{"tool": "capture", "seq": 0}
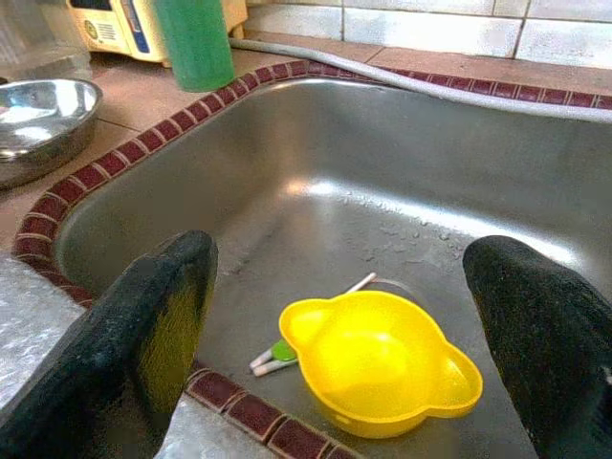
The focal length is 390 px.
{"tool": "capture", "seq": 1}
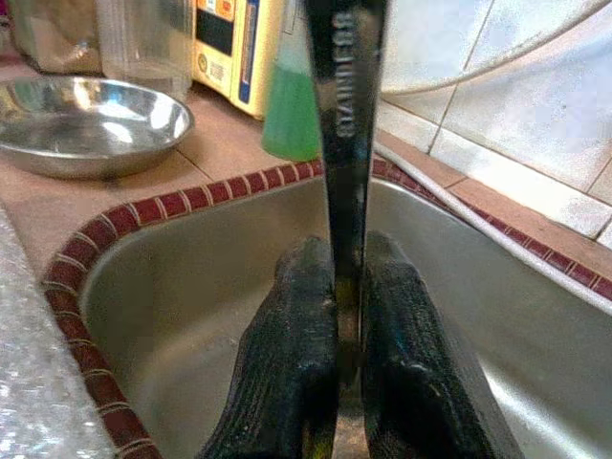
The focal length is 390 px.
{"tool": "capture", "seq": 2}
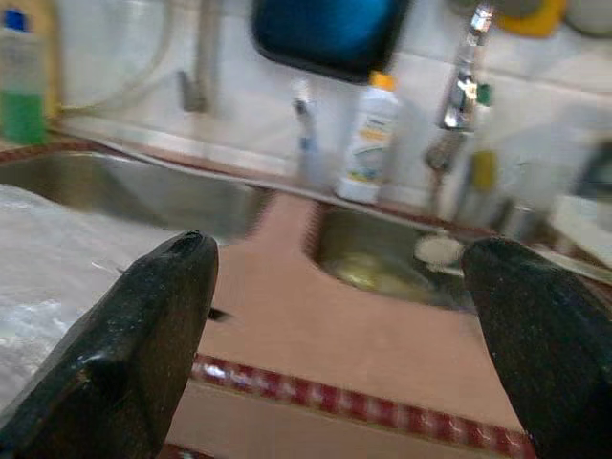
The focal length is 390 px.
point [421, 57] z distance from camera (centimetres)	68.3
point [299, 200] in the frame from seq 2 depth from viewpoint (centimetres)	65.1
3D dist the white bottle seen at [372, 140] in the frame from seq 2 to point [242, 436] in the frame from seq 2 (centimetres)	52.2
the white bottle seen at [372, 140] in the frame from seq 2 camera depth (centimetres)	66.4
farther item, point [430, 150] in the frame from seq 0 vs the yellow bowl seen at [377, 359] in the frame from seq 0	point [430, 150] in the frame from seq 0
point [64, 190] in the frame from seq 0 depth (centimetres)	26.6
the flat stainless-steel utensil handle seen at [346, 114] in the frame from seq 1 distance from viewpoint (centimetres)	5.7
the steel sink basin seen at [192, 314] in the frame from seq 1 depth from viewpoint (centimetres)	34.1
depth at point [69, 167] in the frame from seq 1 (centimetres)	25.4
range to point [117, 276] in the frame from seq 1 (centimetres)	24.7
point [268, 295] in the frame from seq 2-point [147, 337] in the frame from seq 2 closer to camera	point [147, 337] in the frame from seq 2
